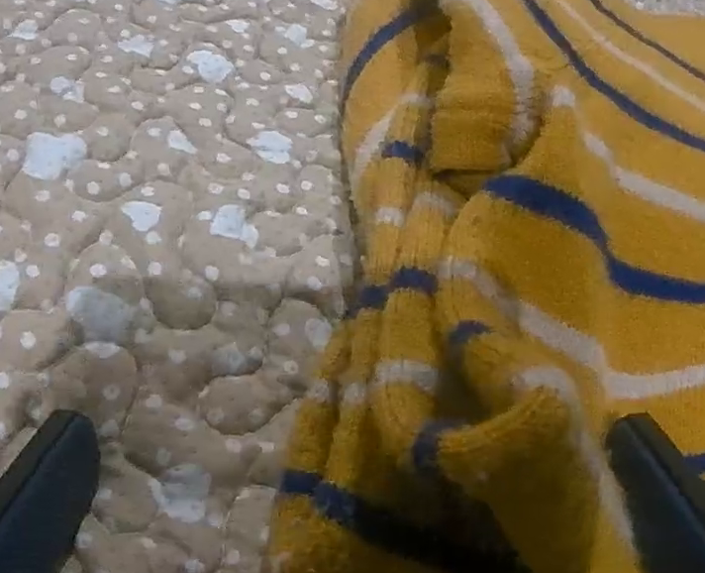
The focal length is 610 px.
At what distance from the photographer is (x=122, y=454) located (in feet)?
0.356

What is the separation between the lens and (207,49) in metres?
0.189

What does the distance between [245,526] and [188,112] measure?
0.114 meters

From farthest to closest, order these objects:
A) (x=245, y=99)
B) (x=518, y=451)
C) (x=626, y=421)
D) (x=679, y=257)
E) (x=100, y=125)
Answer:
(x=245, y=99), (x=100, y=125), (x=679, y=257), (x=626, y=421), (x=518, y=451)

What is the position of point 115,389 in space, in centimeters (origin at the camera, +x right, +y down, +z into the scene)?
(-4.8, 2.1, 11.5)

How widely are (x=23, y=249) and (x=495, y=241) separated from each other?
0.102 metres

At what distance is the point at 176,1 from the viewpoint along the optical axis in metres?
0.198

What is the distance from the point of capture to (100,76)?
162mm

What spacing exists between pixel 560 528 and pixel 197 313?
87 millimetres

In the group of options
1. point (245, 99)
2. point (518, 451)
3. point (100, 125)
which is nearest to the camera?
point (518, 451)

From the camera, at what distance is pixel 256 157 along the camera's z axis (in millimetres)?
165

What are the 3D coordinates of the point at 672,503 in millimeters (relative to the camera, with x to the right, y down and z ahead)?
(48, 33, 79)

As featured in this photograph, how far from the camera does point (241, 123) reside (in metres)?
0.169

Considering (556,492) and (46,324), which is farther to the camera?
(46,324)

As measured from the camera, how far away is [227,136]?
167 millimetres

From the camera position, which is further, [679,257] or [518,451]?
[679,257]

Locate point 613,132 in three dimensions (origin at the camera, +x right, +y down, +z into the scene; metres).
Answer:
(0.060, -0.035, 0.128)

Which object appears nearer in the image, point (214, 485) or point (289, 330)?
point (214, 485)

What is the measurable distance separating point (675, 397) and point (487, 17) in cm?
9.2

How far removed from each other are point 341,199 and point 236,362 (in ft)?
0.190

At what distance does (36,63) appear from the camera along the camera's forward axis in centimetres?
15.7

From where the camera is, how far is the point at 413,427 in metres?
0.084
